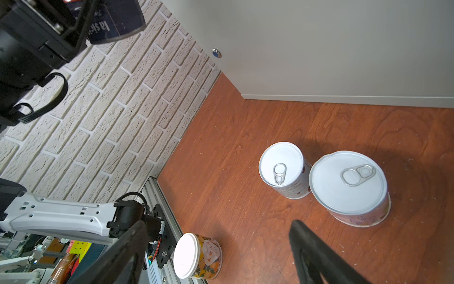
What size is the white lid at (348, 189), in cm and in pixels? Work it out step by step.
Actual size ≈ 7.2 cm
Edge pixels: (348, 151), (348, 214)
Size in pixels = 214 - 151 = 63 px
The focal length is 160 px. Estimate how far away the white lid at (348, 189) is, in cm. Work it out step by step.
Depth = focal length · actual size / size in pixels = 160 · 7.2 / 63 = 18.3 cm
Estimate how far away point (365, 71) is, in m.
0.227
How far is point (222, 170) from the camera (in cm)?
44.4
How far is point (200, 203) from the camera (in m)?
0.440
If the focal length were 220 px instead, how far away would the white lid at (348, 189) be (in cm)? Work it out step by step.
Depth = focal length · actual size / size in pixels = 220 · 7.2 / 63 = 25.1 cm
